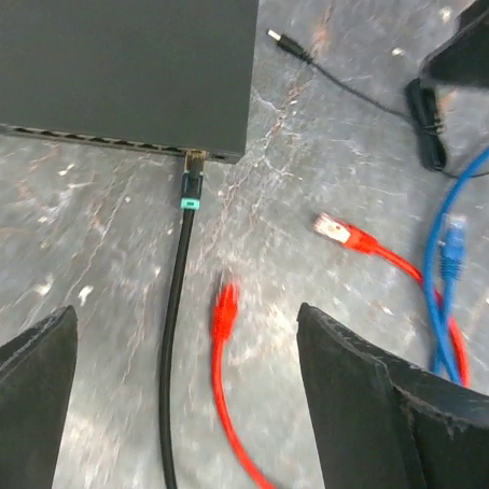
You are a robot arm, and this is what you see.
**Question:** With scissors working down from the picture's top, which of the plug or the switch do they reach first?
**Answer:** the switch

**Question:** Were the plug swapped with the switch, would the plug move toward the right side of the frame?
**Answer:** no

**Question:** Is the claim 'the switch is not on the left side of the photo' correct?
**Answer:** no

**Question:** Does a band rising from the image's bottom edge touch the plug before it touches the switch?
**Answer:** yes

